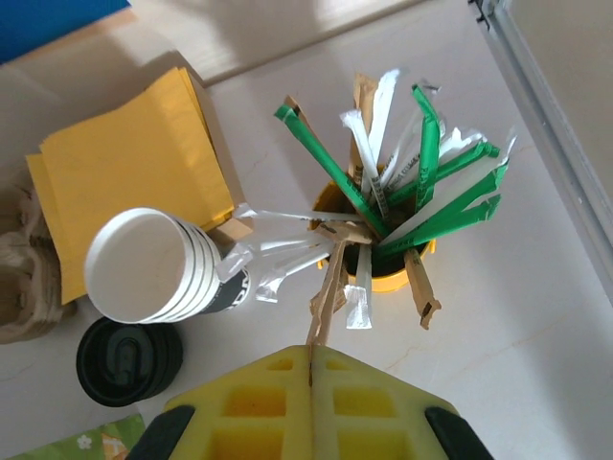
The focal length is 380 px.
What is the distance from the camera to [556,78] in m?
0.404

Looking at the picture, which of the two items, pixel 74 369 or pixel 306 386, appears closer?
pixel 306 386

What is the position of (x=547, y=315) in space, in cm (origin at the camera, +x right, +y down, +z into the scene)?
(22.4, 7.9, 34.5)

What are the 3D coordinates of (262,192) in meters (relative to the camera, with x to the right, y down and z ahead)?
(-0.049, -0.045, 0.446)

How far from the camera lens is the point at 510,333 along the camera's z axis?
0.348m

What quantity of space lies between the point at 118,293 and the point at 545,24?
498mm

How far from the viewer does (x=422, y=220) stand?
278mm

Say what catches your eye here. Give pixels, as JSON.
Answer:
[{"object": "brown paper-wrapped stick", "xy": [326, 287]}]

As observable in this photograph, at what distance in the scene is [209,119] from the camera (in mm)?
440

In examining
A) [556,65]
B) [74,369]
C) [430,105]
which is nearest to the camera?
[430,105]

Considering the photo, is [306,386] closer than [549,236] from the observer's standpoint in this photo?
Yes

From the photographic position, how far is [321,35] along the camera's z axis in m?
0.491

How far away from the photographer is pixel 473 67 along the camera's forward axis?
422mm

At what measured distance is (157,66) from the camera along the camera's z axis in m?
0.475

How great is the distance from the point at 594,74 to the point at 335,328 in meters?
0.346

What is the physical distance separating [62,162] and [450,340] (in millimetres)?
479

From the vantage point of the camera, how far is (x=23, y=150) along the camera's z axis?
1.835ft
